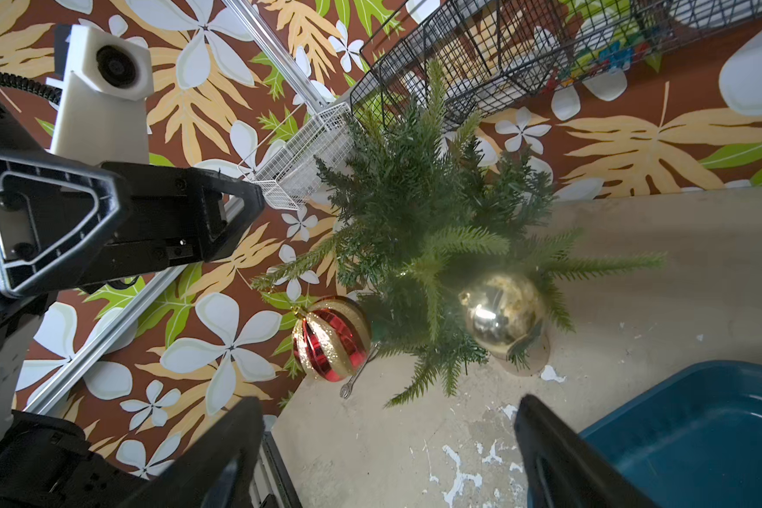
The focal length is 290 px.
In the gripper's own coordinates, how far up or down is the blue tray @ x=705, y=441 from its approach axis? Answer in a sentence.
Answer:
Measured in the wrist cam image, the blue tray's vertical distance from the end effector's aim line is 193 mm down.
What advance is still needed to bring the fingertips level with the small gold bauble? Answer in a sentence.
Answer:
The fingertips would come level with the small gold bauble after a forward move of 148 mm.
how much left or right till im lined up with the blue tray
Answer in a sentence.
Answer:
The left/right displacement of the blue tray relative to the tool tip is 304 mm to the right.
